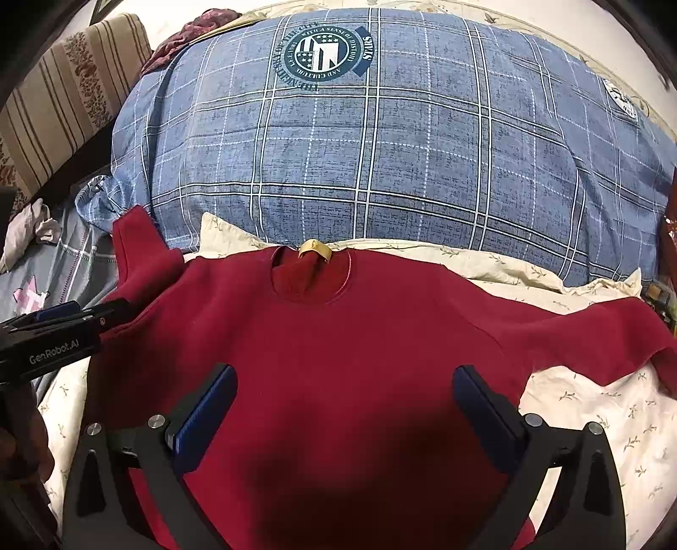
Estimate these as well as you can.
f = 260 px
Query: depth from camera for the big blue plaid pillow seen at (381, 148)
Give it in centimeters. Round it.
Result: 29 centimeters or so.
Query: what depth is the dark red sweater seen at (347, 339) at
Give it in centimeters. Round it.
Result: Roughly 20 centimeters from the viewpoint.
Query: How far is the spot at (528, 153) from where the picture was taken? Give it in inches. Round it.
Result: Estimated at 9 inches.
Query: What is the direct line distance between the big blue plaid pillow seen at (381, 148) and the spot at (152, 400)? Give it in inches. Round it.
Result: Approximately 14 inches.
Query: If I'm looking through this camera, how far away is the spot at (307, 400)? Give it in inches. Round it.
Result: Close to 6 inches.
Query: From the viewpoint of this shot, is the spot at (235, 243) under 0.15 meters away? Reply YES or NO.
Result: NO
